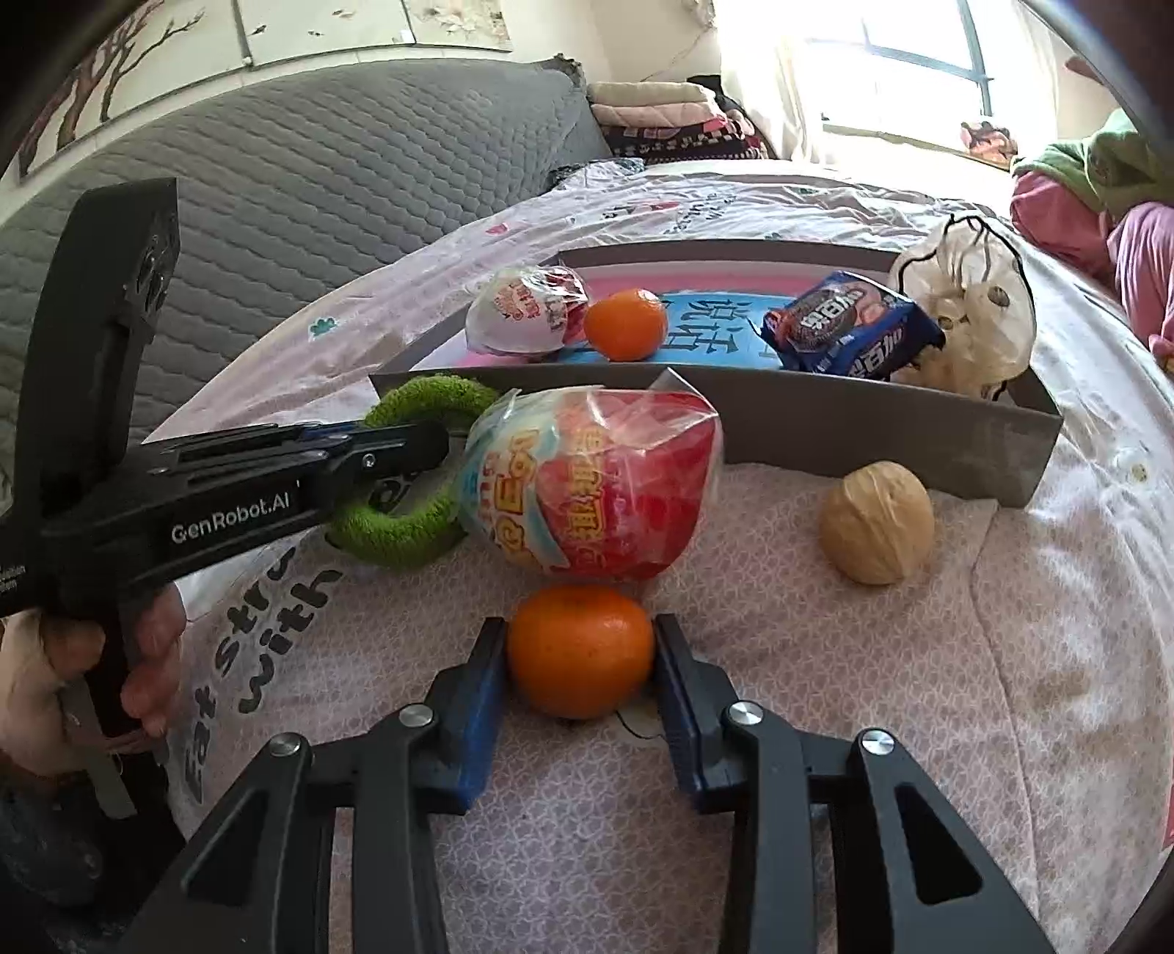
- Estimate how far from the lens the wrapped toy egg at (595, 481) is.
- 10.0 cm
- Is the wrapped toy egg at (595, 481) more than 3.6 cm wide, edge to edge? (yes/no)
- Yes
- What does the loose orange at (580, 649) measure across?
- 3.5 cm
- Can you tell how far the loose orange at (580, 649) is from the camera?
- 9.8 cm
